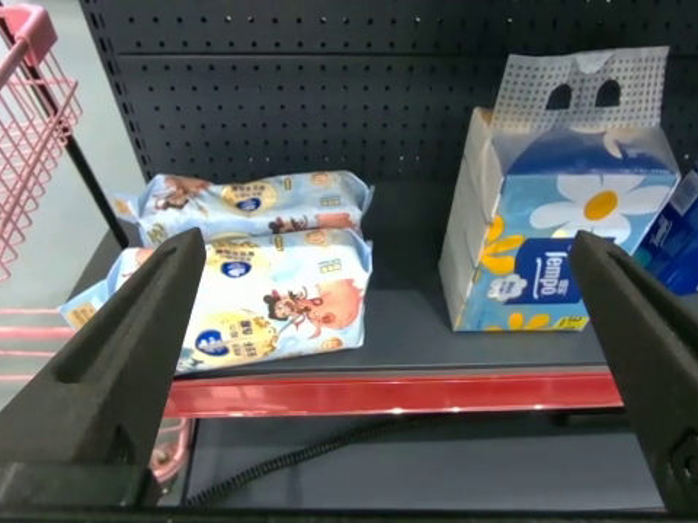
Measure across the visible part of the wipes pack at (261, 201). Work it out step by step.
Actual size ≈ 25.8 cm
Edges: (117, 214), (371, 192)
Size in the image = √((371 - 117)² + (214 - 192)²) = 255 px
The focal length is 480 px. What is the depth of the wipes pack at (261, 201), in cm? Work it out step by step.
Depth = focal length · actual size / size in the image = 480 · 25.8 / 255 = 48.6 cm
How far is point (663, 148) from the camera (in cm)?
36.5
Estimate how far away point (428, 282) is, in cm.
52.6
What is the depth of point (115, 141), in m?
1.431
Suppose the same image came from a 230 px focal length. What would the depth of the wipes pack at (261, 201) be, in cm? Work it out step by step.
Depth = focal length · actual size / size in the image = 230 · 25.8 / 255 = 23.3 cm
